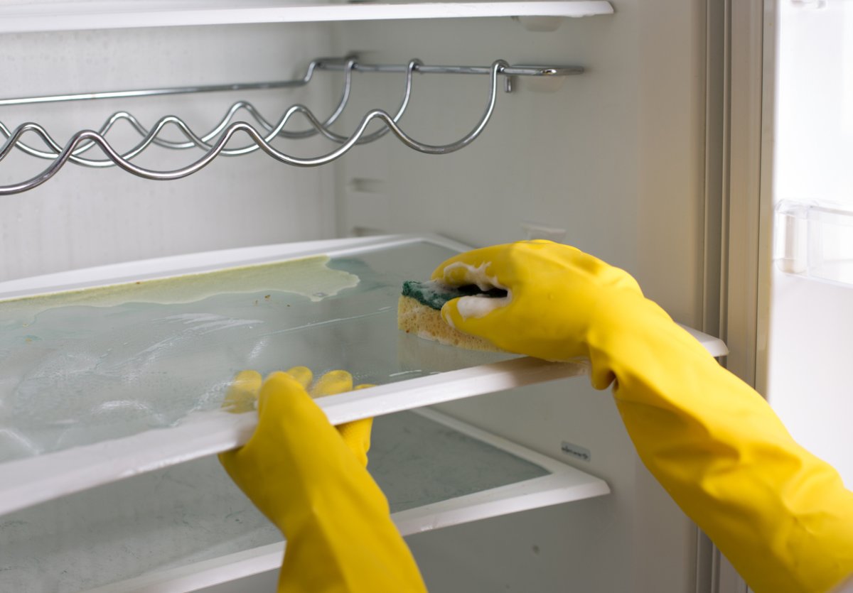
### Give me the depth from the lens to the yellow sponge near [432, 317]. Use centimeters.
92.9 cm

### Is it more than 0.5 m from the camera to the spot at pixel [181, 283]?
Yes

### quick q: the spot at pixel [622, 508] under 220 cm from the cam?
Yes

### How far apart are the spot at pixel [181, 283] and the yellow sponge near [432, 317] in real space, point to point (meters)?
0.267 m

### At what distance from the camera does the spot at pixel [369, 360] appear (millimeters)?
913 mm

